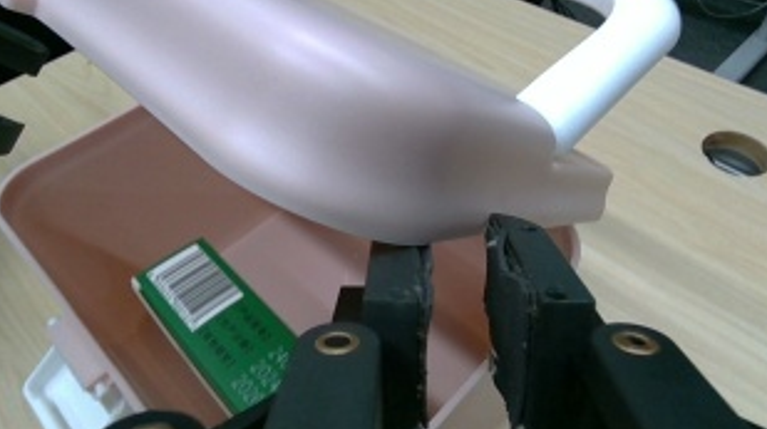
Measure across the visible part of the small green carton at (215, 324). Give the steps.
Actual size ≈ 2.8 cm
Endpoints: (182, 350), (255, 294)
Size in pixels = √((255 − 182)² + (350 − 294)²) = 92 px
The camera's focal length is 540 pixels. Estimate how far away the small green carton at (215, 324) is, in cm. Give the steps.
Depth = focal length × actual size ÷ size in pixels = 540 × 2.8 ÷ 92 = 16.4 cm
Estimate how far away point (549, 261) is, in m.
0.084
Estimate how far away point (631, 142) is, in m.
0.414
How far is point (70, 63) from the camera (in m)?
0.521
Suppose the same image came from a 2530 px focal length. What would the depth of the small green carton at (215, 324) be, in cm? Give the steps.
Depth = focal length × actual size ÷ size in pixels = 2530 × 2.8 ÷ 92 = 77.0 cm
